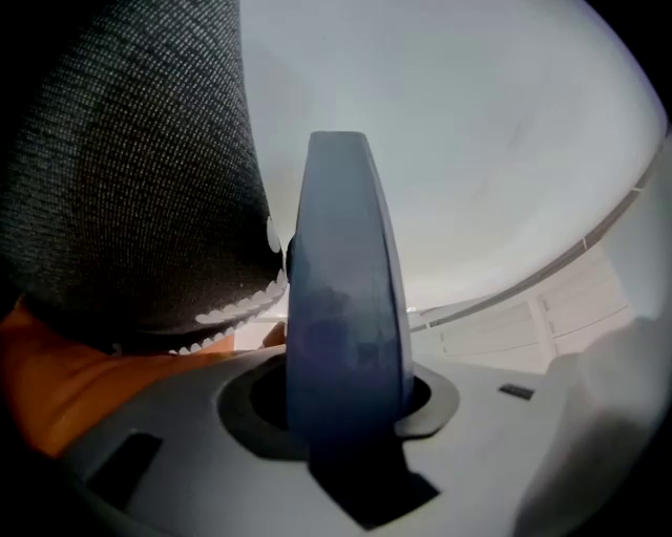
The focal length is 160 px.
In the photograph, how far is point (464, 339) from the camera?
178.1 cm

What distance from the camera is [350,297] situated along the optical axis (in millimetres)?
78
